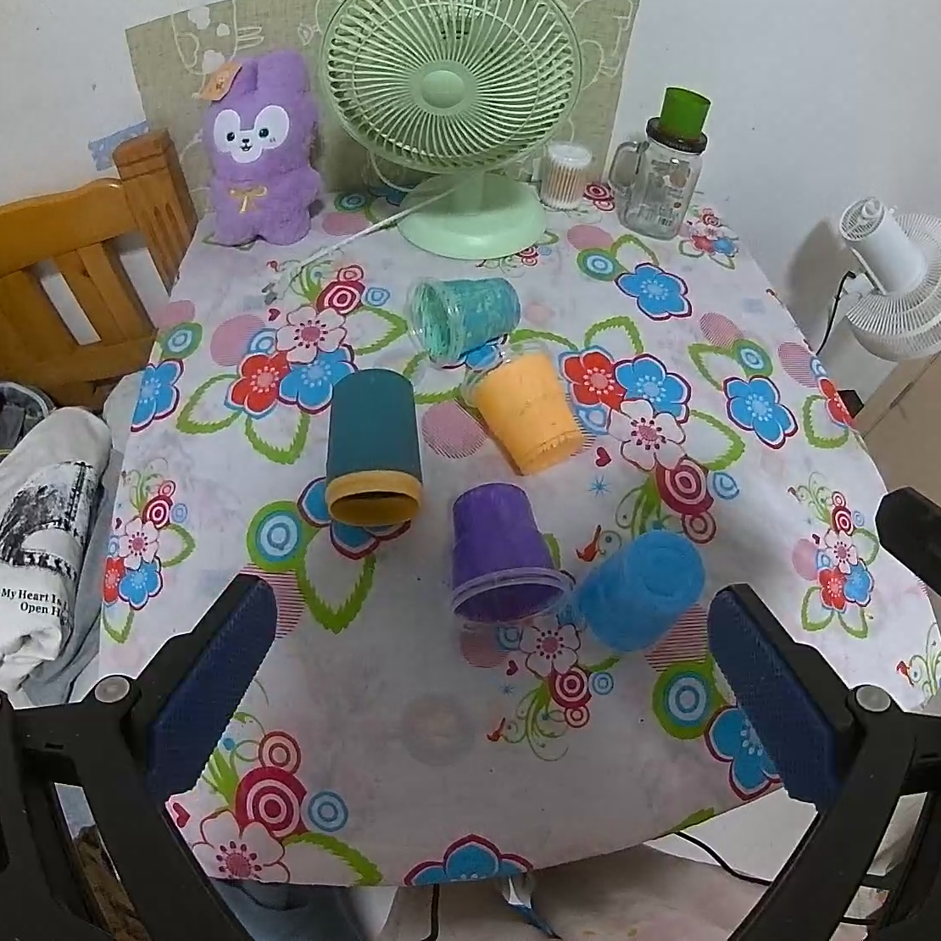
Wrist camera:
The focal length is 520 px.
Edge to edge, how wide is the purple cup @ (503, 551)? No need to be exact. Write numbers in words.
Six centimetres
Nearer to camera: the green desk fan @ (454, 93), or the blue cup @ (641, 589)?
The blue cup
